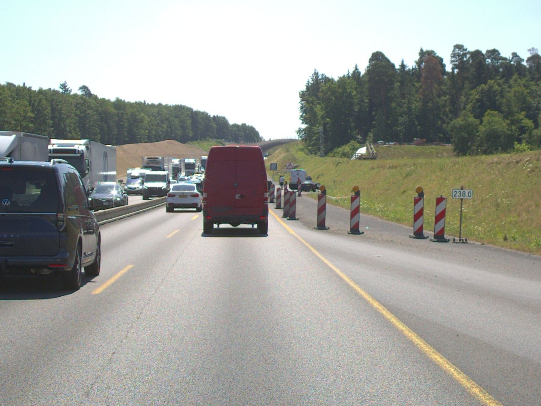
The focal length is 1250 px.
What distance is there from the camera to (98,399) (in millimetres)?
8745

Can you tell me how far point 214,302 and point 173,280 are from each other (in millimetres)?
3556

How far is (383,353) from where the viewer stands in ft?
36.8

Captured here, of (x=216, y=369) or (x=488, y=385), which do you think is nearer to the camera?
(x=488, y=385)

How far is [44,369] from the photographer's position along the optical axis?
10159 millimetres

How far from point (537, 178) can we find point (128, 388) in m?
44.6

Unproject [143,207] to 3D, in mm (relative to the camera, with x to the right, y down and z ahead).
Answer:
(-5981, 231, 58747)

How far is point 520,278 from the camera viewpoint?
20.6 m

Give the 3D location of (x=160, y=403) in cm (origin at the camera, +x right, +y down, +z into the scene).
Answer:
(-76, 139, 868)

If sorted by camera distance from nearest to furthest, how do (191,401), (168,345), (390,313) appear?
(191,401)
(168,345)
(390,313)

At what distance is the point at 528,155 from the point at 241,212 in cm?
2865

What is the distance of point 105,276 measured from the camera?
64.8ft

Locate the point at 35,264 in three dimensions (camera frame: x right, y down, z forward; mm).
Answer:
(-2989, 778, 15848)

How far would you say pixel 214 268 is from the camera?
869 inches

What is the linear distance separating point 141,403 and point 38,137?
42.8m

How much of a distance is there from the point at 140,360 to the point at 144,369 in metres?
0.61

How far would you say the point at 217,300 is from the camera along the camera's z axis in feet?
52.8

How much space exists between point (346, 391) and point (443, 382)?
921mm

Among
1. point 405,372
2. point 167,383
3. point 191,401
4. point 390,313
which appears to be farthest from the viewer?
point 390,313

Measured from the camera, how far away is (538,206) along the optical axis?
151 ft

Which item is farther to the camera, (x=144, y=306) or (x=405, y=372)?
(x=144, y=306)

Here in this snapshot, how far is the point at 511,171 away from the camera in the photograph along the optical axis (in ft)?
197

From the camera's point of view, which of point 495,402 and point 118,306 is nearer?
point 495,402
